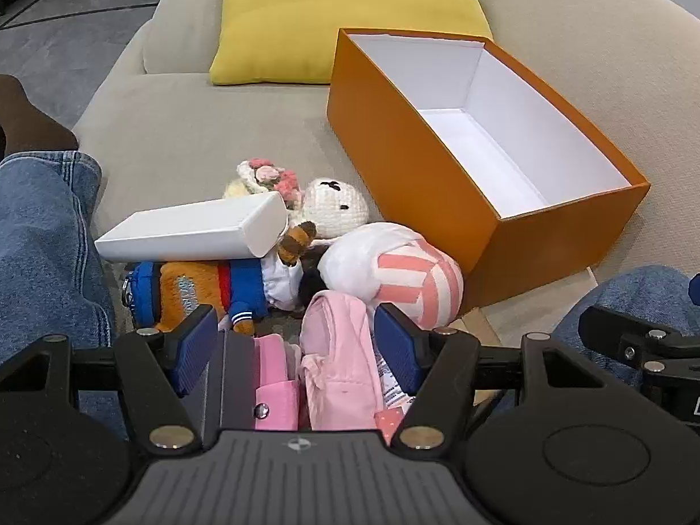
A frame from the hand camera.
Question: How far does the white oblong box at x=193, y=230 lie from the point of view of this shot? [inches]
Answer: 10.5 in

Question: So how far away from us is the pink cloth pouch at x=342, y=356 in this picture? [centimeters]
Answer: 23.4 cm

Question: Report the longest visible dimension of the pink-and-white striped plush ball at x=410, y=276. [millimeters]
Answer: 96 mm

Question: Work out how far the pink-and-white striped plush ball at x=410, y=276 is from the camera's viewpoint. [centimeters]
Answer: 25.3 cm

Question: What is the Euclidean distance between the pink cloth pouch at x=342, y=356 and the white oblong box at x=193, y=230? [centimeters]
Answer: 12.1 cm

